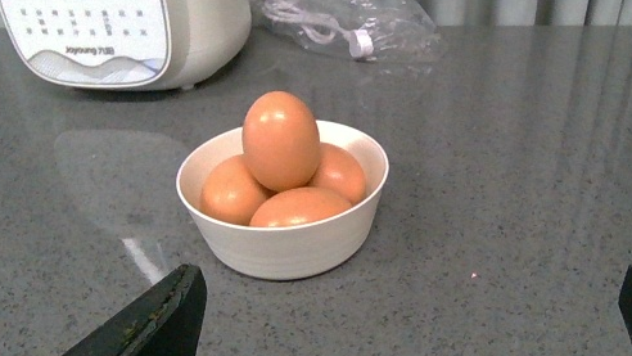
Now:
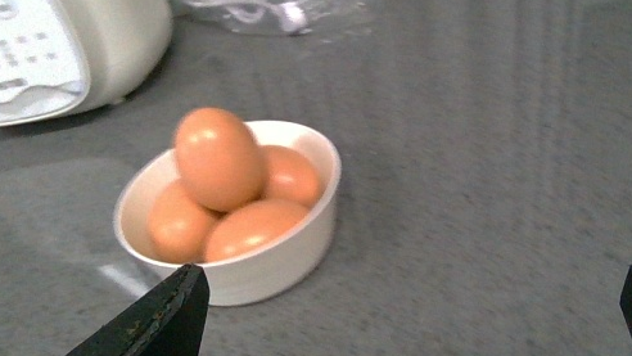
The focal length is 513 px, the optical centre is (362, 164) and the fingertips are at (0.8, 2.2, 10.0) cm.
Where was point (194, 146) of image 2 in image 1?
[262, 123]
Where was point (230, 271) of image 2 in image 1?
[270, 242]
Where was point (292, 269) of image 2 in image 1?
[325, 256]
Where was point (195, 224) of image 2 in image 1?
[247, 196]
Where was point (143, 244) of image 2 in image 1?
[196, 202]
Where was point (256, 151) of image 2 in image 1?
[316, 142]
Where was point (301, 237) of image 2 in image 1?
[340, 226]
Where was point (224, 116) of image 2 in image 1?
[296, 103]
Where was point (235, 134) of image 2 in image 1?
[303, 121]
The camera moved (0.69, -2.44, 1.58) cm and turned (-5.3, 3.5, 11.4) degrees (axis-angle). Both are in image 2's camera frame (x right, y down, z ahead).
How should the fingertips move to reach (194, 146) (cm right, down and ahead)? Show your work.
In image 1: (262, 123)
Lens distortion: small
Without the rotation = (262, 123) rotated by (5.3, -3.5, -11.4) degrees = (217, 98)
Disparity in y = 98 - 146 = -48 px
Pixels from centre = 98 - 164 = -66 px
Depth = (focal length * move down - pixels from centre * move ahead) / disparity = (513 * (-2.44) - (-66) * 1.58) / (-48) = (-1251.72 - (-104.28)) / (-48) = -1147.44 / (-48) = 23.9 cm
Right of the camera = (x - centre x) * depth / focal length = (194 - 362) * 23.9 / 513 = -7.8 cm
Down from the camera = (y - centre y) * depth / focal length = (146 - 164) * 23.9 / 513 = -0.8 cm
From the fingertips = (right, down, depth) - fingertips = (-7.8, -0.8, 23.9) - (0.8, 2.2, 10.0) = (-8.6, -3.0, 13.9) cm
Between the fingers? no
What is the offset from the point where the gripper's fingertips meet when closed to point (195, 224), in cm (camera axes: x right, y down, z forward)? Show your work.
In image 1: (247, 196)
Lens distortion: small
Without the rotation = (247, 196) rotated by (5.3, -3.5, -11.4) degrees = (218, 174)
Disparity in y = 174 - 224 = -50 px
Pixels from centre = 174 - 164 = 10 px
Depth = (focal length * move down - pixels from centre * move ahead) / disparity = (513 * (-2.44) - 10 * 1.58) / (-50) = (-1251.72 - 15.8) / (-50) = -1267.52 / (-50) = 25.4 cm
Right of the camera = (x - centre x) * depth / focal length = (195 - 362) * 25.4 / 513 = -8.3 cm
Down from the camera = (y - centre y) * depth / focal length = (224 - 164) * 25.4 / 513 = 3.0 cm
From the fingertips = (right, down, depth) - fingertips = (-8.3, 3.0, 25.4) - (0.8, 2.2, 10.0) = (-9.1, 0.8, 15.4) cm
Between the fingers? no
